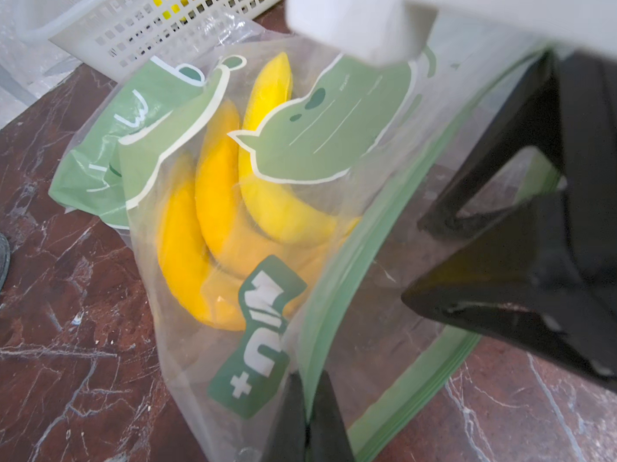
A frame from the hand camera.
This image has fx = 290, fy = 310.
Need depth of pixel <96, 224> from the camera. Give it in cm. 28.7 cm
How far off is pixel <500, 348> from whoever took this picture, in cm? 16.1 cm
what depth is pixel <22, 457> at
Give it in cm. 21.9 cm
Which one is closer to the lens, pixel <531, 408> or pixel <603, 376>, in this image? pixel <603, 376>
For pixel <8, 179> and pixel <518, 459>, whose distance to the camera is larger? pixel <8, 179>
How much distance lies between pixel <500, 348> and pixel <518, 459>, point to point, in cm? 4.7 cm
